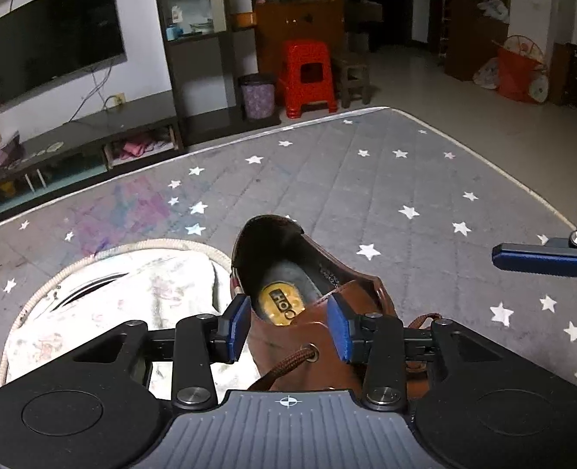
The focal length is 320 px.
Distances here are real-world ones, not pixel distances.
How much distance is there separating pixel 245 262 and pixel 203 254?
0.106 meters

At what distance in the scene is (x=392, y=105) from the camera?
2363mm

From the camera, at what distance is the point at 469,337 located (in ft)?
0.258

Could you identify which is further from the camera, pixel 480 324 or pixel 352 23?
pixel 352 23

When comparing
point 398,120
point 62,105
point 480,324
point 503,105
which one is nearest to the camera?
point 480,324

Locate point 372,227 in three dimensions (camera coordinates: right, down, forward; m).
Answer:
(0.092, -0.008, 0.345)

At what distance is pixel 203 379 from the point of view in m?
0.066

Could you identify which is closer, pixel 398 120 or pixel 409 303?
pixel 409 303

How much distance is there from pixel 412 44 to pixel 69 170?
4670 millimetres

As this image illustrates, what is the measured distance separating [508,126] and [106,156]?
297.8cm

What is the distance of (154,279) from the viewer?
0.307 meters

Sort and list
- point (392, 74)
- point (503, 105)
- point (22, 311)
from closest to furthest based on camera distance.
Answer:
point (22, 311) → point (503, 105) → point (392, 74)

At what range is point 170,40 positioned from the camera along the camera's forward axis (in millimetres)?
1497

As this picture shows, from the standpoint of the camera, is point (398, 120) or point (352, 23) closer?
point (398, 120)

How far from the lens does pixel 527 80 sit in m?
2.518

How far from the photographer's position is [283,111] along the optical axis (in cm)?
212.7

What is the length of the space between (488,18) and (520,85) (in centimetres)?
89.0

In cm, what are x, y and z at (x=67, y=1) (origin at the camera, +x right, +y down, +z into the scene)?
(-138.5, -143.8, 124.6)

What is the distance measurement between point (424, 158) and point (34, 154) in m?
2.083

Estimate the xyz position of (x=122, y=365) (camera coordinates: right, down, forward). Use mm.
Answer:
(-40, 32, 66)

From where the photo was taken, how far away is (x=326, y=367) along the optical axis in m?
0.152

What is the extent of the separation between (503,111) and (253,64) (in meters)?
2.285

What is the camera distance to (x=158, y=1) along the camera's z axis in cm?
130.4
